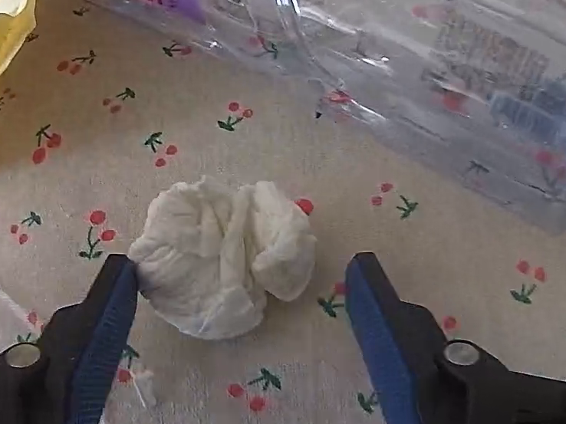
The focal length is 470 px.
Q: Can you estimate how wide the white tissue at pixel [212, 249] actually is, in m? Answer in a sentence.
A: A gripper closing on the white tissue at pixel [212, 249] needs an opening of about 0.045 m.
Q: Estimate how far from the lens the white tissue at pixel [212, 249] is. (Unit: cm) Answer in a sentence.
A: In camera coordinates, the white tissue at pixel [212, 249] has a depth of 11.7 cm.
